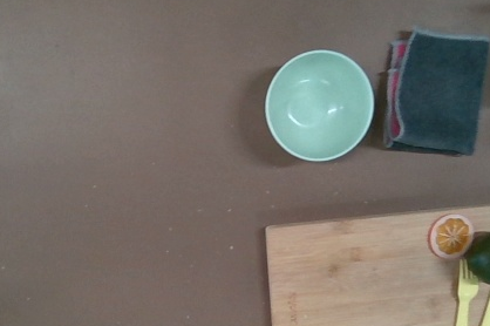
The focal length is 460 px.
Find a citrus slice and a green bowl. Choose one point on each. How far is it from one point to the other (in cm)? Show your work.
Citrus slice: pixel (451, 232), depth ≈ 56.3 cm
Green bowl: pixel (318, 100), depth ≈ 53.3 cm
Offset across the image ≈ 23.5 cm
Depth offset = 56.3 − 53.3 = 3.0 cm
Straight-line distance = √(offset across the image² + depth offset²) = √(23.5² + 3.0²) = 23.7 cm
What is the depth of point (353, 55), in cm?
53.9
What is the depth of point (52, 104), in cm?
53.7
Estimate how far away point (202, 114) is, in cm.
54.5
